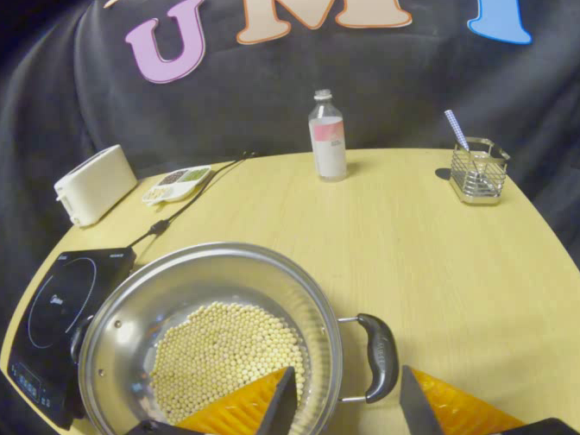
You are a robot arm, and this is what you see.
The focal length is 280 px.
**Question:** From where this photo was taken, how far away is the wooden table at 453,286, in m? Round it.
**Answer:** 0.27 meters.

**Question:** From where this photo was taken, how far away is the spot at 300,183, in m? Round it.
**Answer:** 0.55 meters.

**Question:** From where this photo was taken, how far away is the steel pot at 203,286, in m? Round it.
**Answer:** 0.32 meters.

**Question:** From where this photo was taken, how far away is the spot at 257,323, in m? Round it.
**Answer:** 0.29 meters.

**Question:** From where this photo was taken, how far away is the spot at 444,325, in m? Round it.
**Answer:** 0.23 meters.

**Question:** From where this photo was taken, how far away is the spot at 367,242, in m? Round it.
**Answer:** 0.37 meters.

